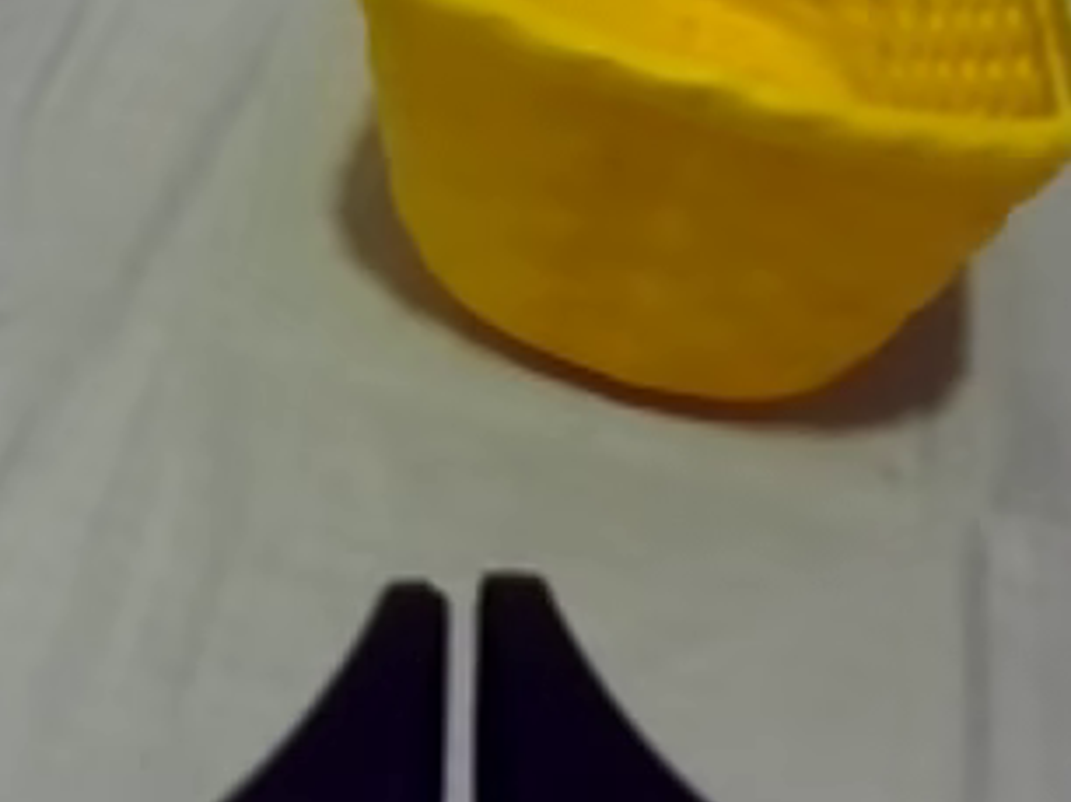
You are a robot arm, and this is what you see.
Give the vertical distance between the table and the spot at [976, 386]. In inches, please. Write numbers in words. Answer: zero inches
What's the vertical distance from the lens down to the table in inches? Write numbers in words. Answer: ten inches
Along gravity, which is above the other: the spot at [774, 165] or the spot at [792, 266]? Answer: the spot at [774, 165]
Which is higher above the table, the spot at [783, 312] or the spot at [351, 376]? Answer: the spot at [783, 312]
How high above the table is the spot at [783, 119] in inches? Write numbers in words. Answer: four inches
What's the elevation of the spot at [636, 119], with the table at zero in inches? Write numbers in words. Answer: four inches
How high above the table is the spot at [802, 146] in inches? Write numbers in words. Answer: four inches
